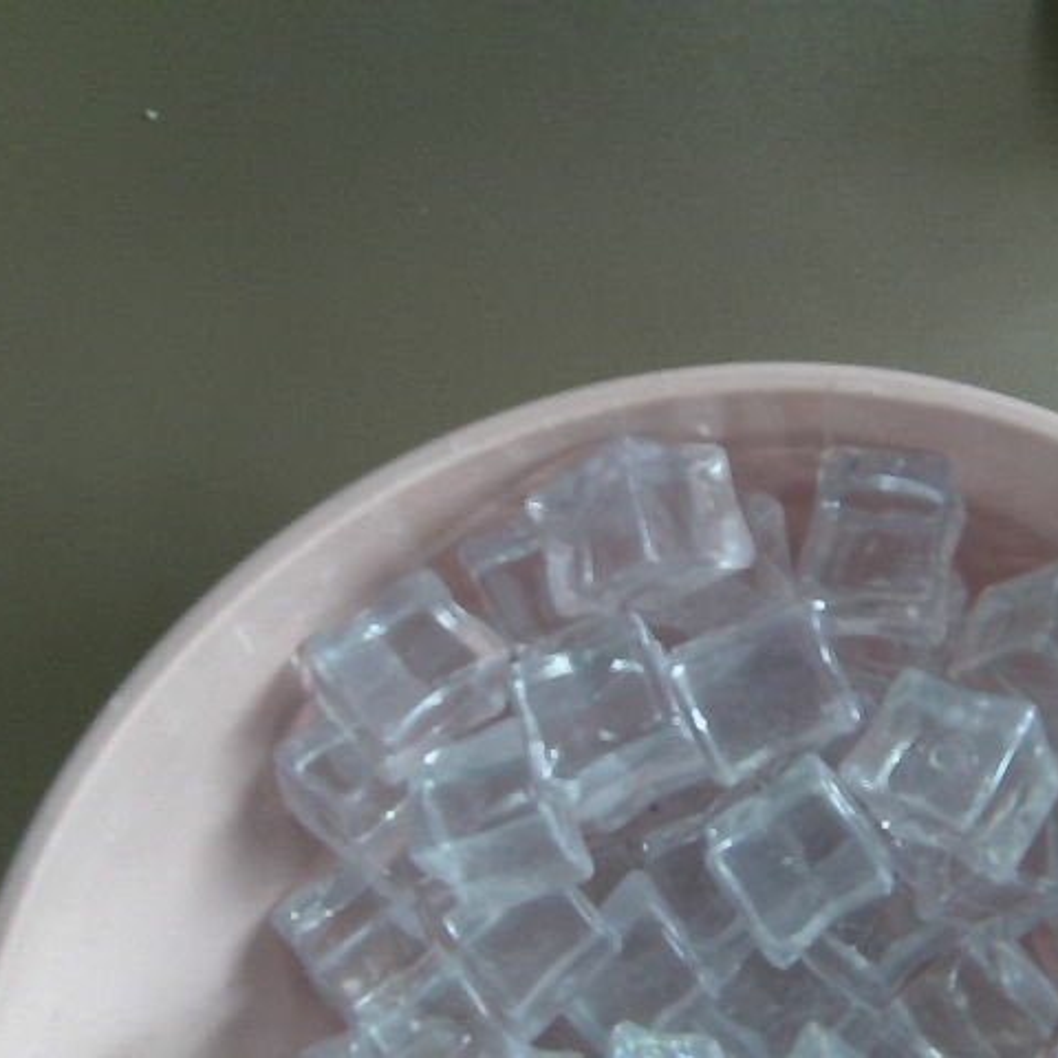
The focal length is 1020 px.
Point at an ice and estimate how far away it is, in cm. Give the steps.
Location: (955, 765)
Edges: (867, 730), (1051, 806)
Apparent span = sqrt((1051 - 867)**2 + (806 - 730)**2) = 199 px
True span ~ 3.0 cm
Distance from the camera = focal length * true span / apparent span = 1020 * 3.0 / 199 = 15.4 cm
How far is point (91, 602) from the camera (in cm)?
21.1
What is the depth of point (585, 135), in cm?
22.0
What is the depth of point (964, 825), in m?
0.159
